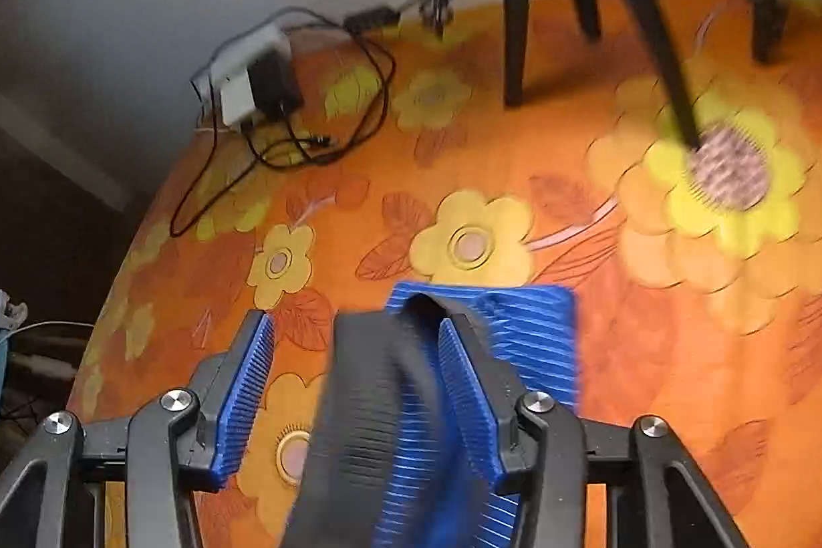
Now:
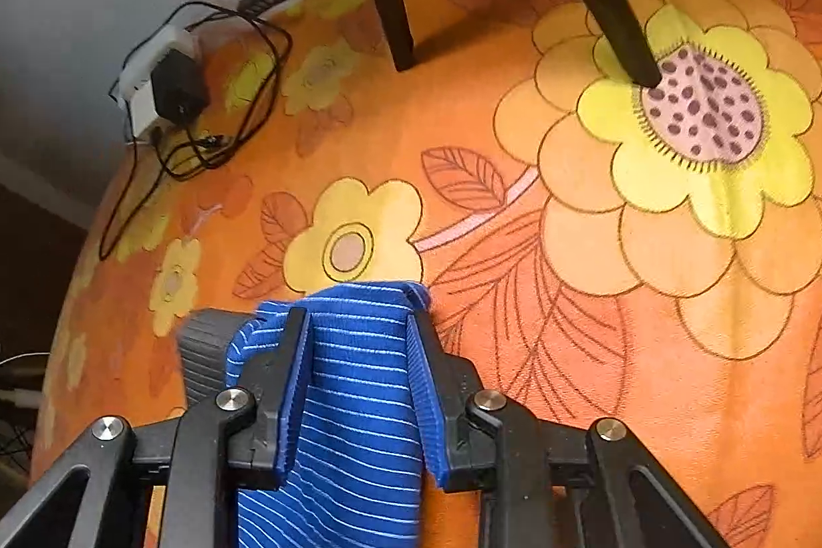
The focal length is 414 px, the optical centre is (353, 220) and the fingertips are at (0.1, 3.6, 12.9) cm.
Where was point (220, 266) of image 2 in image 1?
[338, 250]
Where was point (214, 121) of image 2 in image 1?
[315, 122]
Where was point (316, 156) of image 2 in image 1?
[435, 167]
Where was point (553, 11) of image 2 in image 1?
[630, 80]
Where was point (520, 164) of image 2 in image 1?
[604, 194]
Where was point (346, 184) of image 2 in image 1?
[466, 193]
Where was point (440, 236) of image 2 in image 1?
[546, 240]
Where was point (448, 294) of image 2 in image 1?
[552, 281]
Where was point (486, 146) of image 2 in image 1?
[579, 178]
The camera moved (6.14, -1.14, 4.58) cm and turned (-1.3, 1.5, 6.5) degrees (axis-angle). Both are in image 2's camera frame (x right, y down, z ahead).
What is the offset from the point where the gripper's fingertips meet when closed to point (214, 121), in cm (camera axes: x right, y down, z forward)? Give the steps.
In image 1: (315, 122)
Lens distortion: too large to triangulate
Depth by eye: about 32.5 cm
Right of the camera: about -11.6 cm
Down from the camera: about -8.2 cm
Offset = (right, down, depth) - fingertips = (-11.6, -8.2, 32.5) - (0.1, 3.6, 12.9) = (-11.7, -11.8, 19.6) cm
Would closing now pinch that exact spot? no
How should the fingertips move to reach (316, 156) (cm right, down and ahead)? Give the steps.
In image 1: (435, 167)
Lens distortion: small
Without the rotation = (435, 167) rotated by (1.3, -1.5, -6.5) degrees = (417, 149)
Parallax in x = 417 - 316 = 101 px
Pixels from centre = 417 - 353 = 64 px
Depth = (focal length * move right - pixels from centre * move ahead) / parallax = (414 * 6.14 - 64 * 4.58) / 101 = (2541.96 - 293.12) / 101 = 2248.84 / 101 = 22.3 cm
Right of the camera = (x - centre x) * depth / focal length = (316 - 353) * 22.3 / 414 = -2.0 cm
Down from the camera = (y - centre y) * depth / focal length = (156 - 220) * 22.3 / 414 = -3.4 cm
Offset = (right, down, depth) - fingertips = (-2.0, -3.4, 22.3) - (0.1, 3.6, 12.9) = (-2.1, -7.0, 9.4) cm
Would closing now pinch that exact spot? no
